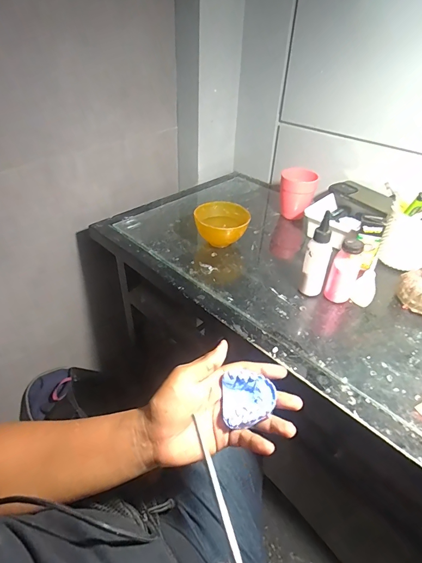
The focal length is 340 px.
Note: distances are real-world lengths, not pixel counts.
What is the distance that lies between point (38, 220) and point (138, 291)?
25.4 cm

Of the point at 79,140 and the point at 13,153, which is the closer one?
the point at 13,153

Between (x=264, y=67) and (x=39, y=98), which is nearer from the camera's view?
(x=39, y=98)

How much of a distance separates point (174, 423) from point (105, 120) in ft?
2.158

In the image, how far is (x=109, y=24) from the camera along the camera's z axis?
631mm

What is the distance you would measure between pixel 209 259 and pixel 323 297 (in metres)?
0.220

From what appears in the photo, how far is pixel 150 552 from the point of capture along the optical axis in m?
0.315

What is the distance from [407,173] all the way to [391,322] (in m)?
0.355

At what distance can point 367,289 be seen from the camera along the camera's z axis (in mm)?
549

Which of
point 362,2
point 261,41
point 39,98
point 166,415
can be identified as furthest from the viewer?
point 261,41

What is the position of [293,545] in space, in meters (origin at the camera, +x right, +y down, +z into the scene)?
(0.136, 0.435, 0.564)

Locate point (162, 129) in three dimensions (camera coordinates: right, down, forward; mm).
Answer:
(-124, -388, 845)

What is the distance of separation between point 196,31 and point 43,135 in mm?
391

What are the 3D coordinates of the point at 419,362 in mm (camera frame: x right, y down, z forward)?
(289, 112, 472)

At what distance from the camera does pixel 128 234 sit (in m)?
0.709

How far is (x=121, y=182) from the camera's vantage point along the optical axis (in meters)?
0.816

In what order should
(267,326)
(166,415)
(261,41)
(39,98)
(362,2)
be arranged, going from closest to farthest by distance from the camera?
(166,415) < (267,326) < (39,98) < (362,2) < (261,41)

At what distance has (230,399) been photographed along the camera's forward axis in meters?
0.372

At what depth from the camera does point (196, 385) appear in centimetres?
36.6

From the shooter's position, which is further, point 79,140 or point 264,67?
point 264,67

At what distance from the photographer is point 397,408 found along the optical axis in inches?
16.56

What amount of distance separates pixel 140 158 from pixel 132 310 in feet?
1.248

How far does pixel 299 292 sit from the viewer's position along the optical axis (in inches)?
23.05
